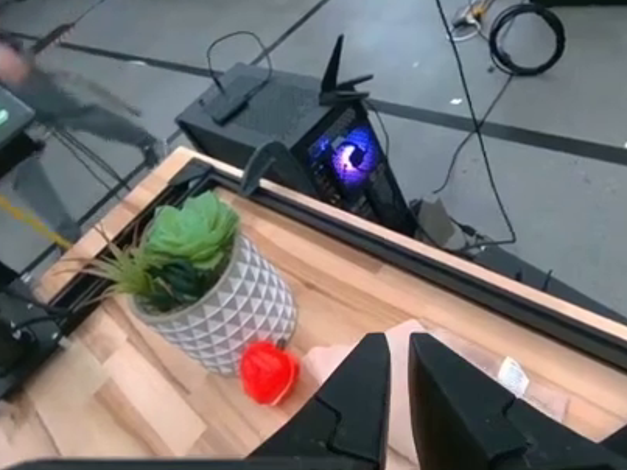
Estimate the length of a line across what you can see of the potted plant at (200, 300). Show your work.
True size ~ 15.7 cm
Opposite edges: (147, 226), (241, 356)
Size in pixels = sqrt((241 - 147)**2 + (356 - 226)**2) = 160 px
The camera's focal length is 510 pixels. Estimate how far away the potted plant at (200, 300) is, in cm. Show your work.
Distance = focal length * true size / size in pixels = 510 * 15.7 / 160 = 50.0 cm
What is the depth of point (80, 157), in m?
3.17
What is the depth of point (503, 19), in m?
2.03
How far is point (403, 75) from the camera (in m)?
2.41
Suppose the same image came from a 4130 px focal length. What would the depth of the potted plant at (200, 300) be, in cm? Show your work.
Distance = focal length * true size / size in pixels = 4130 * 15.7 / 160 = 405.3 cm
